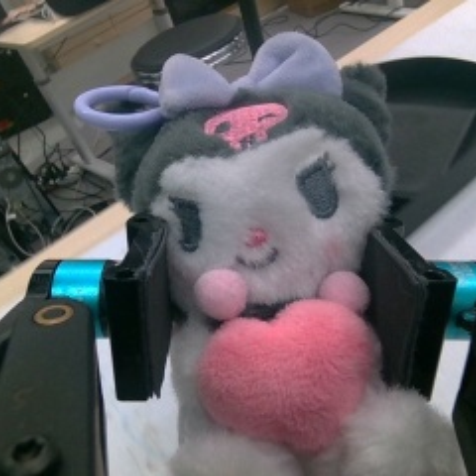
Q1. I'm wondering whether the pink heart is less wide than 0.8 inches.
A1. No.

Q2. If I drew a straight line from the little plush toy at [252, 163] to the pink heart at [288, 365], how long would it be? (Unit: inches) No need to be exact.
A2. 2 inches.

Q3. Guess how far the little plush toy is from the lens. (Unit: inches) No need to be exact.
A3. 4 inches.

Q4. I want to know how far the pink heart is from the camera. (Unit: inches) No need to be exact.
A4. 3 inches.

